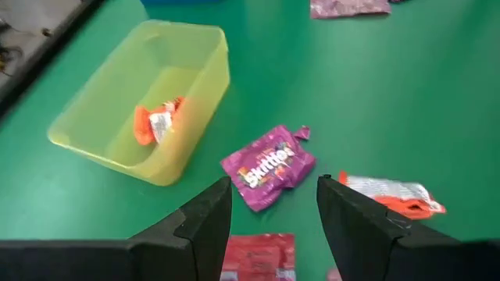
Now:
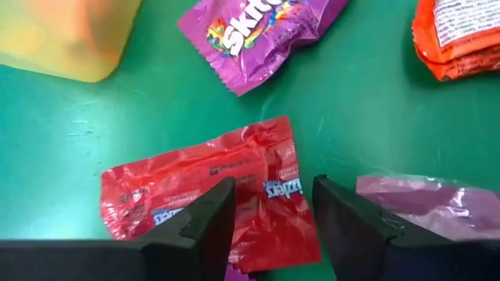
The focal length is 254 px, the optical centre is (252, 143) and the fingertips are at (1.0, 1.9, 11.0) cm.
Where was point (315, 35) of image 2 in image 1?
[293, 185]
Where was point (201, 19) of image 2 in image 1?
[234, 163]
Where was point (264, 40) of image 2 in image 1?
[268, 183]
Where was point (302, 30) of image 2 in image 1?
[287, 181]
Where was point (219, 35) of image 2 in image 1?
[243, 174]
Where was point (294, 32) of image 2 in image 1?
[283, 182]
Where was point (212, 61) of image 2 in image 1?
[239, 188]
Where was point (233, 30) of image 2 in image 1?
[252, 174]
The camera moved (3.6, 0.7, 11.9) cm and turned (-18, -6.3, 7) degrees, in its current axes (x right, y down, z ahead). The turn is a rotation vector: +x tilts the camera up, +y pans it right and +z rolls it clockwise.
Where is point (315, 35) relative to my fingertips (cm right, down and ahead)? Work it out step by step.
Same point in image 1: (293, 185)
Lens distortion: small
Corrected for the turn = (293, 185) rotated by (18, 6.3, -7) degrees = (323, 97)
Shift in y = 97 − 35 = 62 px
Pixels from centre = 97 − 143 = -46 px
Depth = (focal length × move down − pixels from centre × move ahead) ÷ shift = (254 × 0.7 − (-46) × 11.9) ÷ 62 = (177.8 − (-547.4)) ÷ 62 = 725.2 ÷ 62 = 11.7 cm
Right of the camera = (x − centre x) × depth ÷ focal length = (315 − 252) × 11.7 ÷ 254 = 2.9 cm
Down from the camera = (y − centre y) × depth ÷ focal length = (35 − 143) × 11.7 ÷ 254 = -5.0 cm
From the fingertips = (right, down, depth) − fingertips = (2.9, -5.0, 11.7) − (1.0, 1.9, 11.0) = (1.9, -6.9, 0.7) cm
Would the fingertips close on that exact spot? no
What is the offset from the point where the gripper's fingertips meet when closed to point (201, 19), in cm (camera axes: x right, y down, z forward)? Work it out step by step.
Same point in image 1: (234, 163)
Lens distortion: small
Corrected for the turn = (234, 163) rotated by (18, 6.3, -7) degrees = (260, 83)
Shift in y = 83 − 19 = 64 px
Pixels from centre = 83 − 143 = -60 px
Depth = (focal length × move down − pixels from centre × move ahead) ÷ shift = (254 × 0.7 − (-60) × 11.9) ÷ 64 = (177.8 − (-714)) ÷ 64 = 891.8 ÷ 64 = 13.9 cm
Right of the camera = (x − centre x) × depth ÷ focal length = (201 − 252) × 13.9 ÷ 254 = -2.8 cm
Down from the camera = (y − centre y) × depth ÷ focal length = (19 − 143) × 13.9 ÷ 254 = -6.8 cm
From the fingertips = (right, down, depth) − fingertips = (-2.8, -6.8, 13.9) − (1.0, 1.9, 11.0) = (-3.8, -8.7, 2.9) cm
Would the fingertips close on that exact spot? no
